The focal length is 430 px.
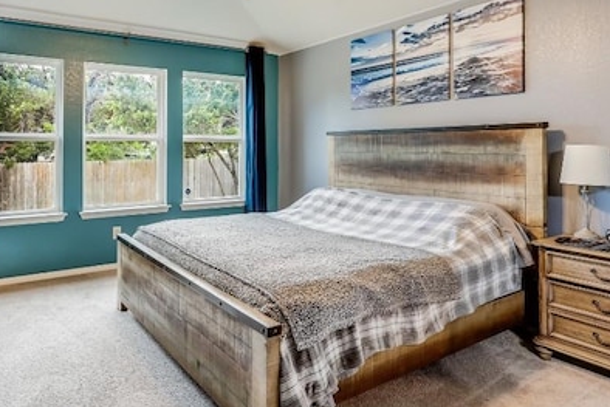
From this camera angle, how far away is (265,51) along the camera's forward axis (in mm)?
5019

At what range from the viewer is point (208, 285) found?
83.2 inches

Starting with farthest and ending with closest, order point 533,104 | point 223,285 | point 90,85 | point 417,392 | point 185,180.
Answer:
point 185,180, point 90,85, point 533,104, point 417,392, point 223,285

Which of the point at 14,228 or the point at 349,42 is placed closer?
the point at 14,228

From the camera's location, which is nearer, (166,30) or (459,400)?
(459,400)

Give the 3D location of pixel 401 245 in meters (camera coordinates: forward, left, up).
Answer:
(2.84, -0.56, -0.24)

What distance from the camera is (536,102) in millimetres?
3303

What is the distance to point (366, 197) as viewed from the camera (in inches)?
146

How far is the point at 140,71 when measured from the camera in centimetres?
419

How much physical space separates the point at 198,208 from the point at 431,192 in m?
2.43

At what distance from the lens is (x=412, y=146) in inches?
153

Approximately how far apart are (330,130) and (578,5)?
92.6 inches

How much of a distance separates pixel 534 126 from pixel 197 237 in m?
2.37

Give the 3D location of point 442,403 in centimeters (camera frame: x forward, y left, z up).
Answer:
(239, -64, -96)

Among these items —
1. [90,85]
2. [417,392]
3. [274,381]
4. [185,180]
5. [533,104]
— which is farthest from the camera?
[185,180]

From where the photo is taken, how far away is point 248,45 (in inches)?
190

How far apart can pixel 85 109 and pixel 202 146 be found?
1.36 m

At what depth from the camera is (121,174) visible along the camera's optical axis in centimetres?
423

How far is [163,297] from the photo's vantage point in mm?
2503

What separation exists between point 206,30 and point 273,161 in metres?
1.79

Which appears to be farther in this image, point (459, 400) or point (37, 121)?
point (37, 121)

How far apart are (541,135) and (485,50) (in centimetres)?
82

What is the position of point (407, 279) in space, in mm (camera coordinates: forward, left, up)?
(2307, -481, -360)
